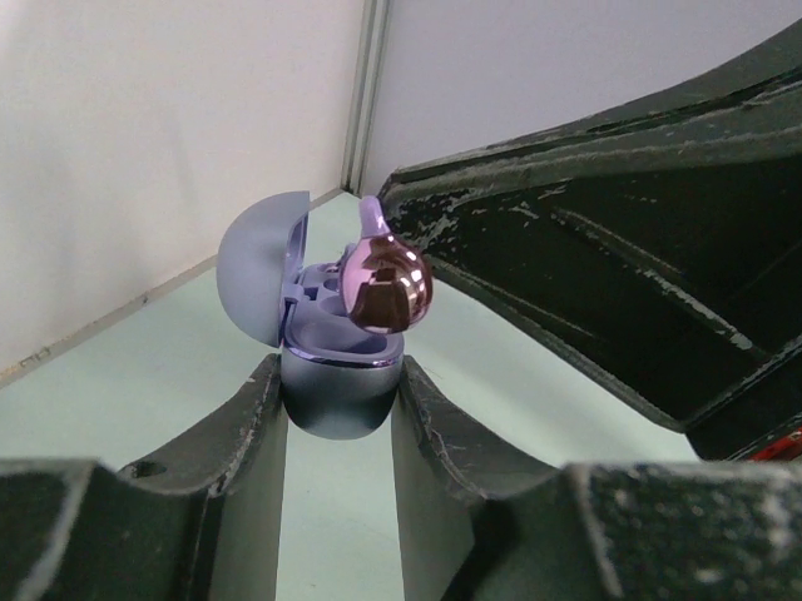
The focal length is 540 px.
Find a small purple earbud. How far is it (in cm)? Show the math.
Position in the image: (385, 272)
Opposite edges: (385, 222), (385, 333)
Size in pixels = 333 - 222 = 111 px
Real size ≈ 2.2 cm
Depth = focal length * real size / size in pixels = 540 * 2.2 / 111 = 10.7 cm
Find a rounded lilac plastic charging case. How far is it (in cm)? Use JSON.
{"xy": [282, 301], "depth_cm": 11.4}
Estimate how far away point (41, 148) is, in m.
0.48
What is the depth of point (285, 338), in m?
0.12
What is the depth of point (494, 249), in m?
0.11
